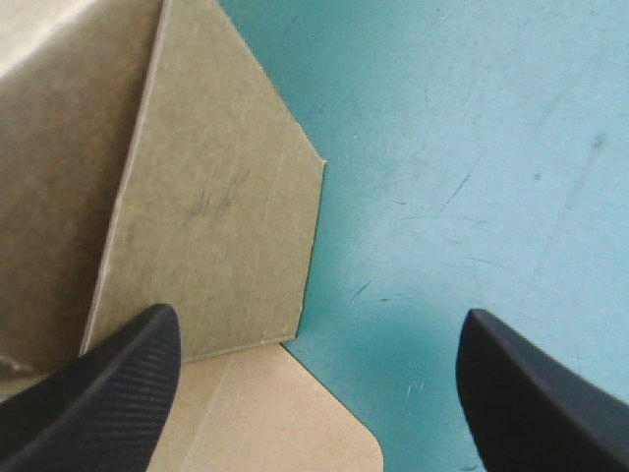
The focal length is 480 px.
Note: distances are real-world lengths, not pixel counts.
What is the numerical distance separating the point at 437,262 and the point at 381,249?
3.1 centimetres

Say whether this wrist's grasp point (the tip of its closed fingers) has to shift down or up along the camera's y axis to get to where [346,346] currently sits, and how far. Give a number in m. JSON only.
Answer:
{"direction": "down", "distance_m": 0.041}

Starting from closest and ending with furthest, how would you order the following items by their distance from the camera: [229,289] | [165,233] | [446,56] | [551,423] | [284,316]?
[551,423]
[165,233]
[229,289]
[284,316]
[446,56]

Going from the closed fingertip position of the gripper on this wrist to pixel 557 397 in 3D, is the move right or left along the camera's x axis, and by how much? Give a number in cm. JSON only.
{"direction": "right", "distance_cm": 3.9}

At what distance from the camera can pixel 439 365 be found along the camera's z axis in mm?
258

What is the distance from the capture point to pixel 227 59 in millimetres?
140

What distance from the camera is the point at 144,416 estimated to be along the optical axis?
101 millimetres

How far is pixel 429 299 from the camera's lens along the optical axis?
265 millimetres

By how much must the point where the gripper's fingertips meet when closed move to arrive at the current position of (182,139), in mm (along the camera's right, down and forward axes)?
(-35, -51, 2)

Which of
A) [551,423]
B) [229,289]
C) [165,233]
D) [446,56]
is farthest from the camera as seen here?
[446,56]

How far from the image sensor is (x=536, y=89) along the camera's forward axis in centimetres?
27.6

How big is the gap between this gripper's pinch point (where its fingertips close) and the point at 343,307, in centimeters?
15.2

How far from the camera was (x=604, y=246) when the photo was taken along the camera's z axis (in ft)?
0.84

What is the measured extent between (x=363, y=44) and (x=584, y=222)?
0.531 ft

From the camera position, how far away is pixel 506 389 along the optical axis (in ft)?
0.31

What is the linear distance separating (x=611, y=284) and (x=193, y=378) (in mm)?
231

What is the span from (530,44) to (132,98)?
0.25 meters

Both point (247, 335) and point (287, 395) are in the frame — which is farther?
point (287, 395)

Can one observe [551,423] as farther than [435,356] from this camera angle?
No

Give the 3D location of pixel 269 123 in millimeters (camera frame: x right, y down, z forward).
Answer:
(-16, -34, 182)

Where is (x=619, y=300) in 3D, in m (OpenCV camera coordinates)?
(0.156, 0.044, 0.249)

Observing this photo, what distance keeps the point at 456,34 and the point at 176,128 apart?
0.22 metres

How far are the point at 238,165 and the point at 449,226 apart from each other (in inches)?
5.94

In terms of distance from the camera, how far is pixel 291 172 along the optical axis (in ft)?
0.73

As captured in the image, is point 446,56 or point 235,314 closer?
point 235,314

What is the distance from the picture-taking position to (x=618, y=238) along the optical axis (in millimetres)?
254

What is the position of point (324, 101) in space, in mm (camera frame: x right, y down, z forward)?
(7, -68, 298)
